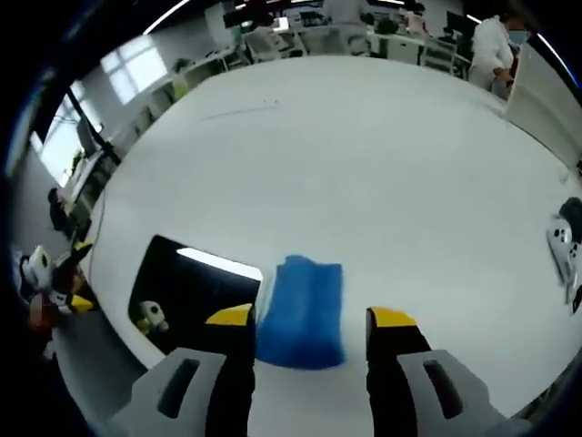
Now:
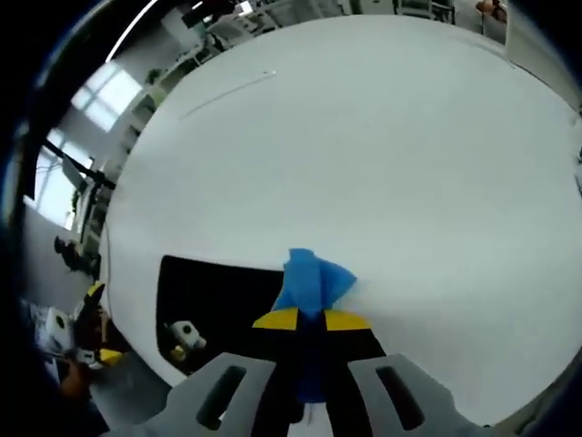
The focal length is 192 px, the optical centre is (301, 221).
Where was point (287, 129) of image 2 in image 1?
[279, 159]
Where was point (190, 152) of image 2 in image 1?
[196, 156]
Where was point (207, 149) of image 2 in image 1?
[211, 158]
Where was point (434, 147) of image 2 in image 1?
[393, 194]
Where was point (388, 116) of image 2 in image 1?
[363, 163]
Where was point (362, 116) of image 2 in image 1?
[341, 160]
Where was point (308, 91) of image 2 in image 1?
[305, 129]
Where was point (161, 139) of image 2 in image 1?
[172, 135]
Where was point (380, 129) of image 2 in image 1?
[352, 174]
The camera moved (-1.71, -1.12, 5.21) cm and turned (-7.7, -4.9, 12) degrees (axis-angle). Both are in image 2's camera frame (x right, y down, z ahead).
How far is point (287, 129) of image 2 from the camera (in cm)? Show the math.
Same point in image 1: (279, 159)
Lens distortion: too large to triangulate
Depth ≈ 23.1 cm
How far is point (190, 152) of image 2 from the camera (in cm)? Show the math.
Same point in image 1: (196, 156)
Lens distortion: too large to triangulate
Depth ≈ 30.1 cm
